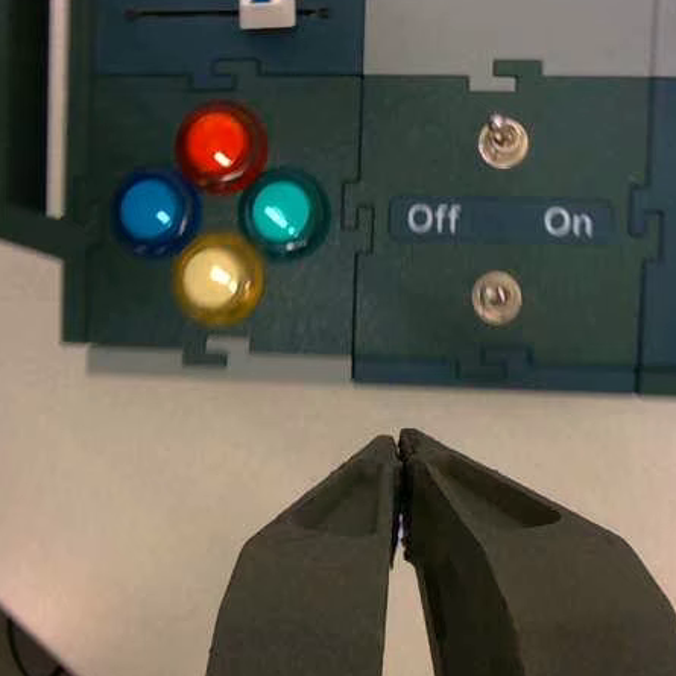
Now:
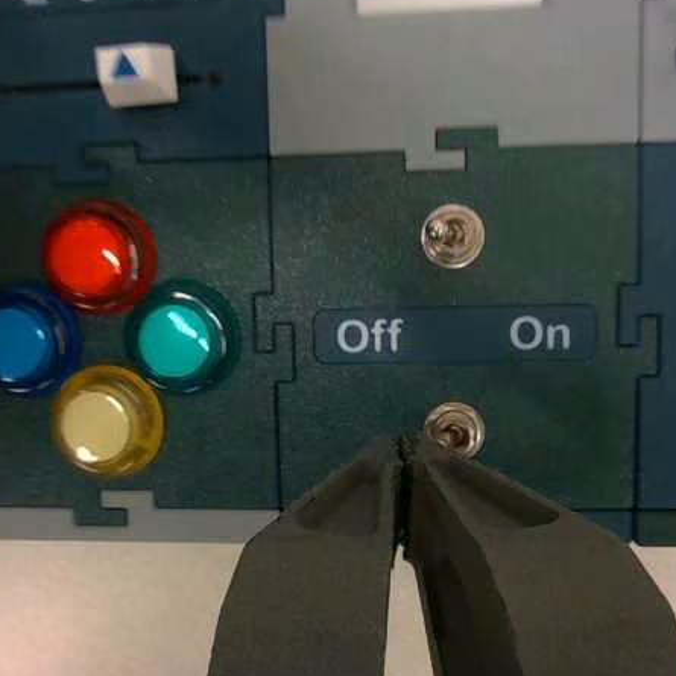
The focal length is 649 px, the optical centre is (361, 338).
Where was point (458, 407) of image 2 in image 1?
[501, 278]
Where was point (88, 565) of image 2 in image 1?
[158, 449]
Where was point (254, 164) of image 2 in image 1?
[350, 80]
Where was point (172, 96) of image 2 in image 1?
[292, 23]
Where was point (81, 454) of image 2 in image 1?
[193, 305]
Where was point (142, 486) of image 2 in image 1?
[241, 334]
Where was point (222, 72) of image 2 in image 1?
[330, 8]
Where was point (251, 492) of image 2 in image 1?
[330, 341]
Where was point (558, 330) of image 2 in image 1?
[582, 220]
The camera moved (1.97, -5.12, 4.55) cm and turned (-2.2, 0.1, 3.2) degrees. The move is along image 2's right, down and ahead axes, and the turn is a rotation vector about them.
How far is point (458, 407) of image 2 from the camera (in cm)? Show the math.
In image 1: (501, 278)
Lens distortion: small
With the camera's turn undone = (501, 278) rotated by (2.2, -0.1, -3.2) degrees = (496, 245)
Parallax in y = 245 - 407 = -162 px
Pixels from centre = 245 - 338 = -93 px
Depth = (focal length × move down - pixels from centre × move ahead) / parallax = (649 × (-5.12) - (-93) × 4.55) / (-162) = (-3322.88 - (-423.15)) / (-162) = -2899.73 / (-162) = 17.9 cm
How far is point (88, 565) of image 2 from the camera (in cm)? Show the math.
In image 1: (158, 449)
Lens distortion: small
With the camera's turn undone = (158, 449) rotated by (2.2, -0.1, -3.2) degrees = (164, 435)
Parallax in y = 435 - 565 = -130 px
Pixels from centre = 435 - 338 = 97 px
Depth = (focal length × move down - pixels from centre × move ahead) / parallax = (649 × (-5.12) - 97 × 4.55) / (-130) = (-3322.88 - 441.35) / (-130) = -3764.23 / (-130) = 29.0 cm
